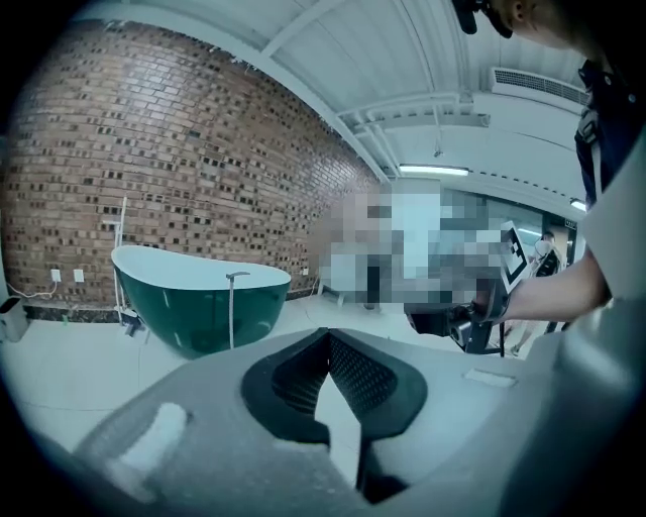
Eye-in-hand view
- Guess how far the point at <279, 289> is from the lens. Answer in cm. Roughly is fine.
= 109
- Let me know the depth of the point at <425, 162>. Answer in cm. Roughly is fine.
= 242
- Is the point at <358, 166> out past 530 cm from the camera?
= No.
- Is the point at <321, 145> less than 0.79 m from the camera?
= No.
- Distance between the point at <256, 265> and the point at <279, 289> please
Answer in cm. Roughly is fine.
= 55
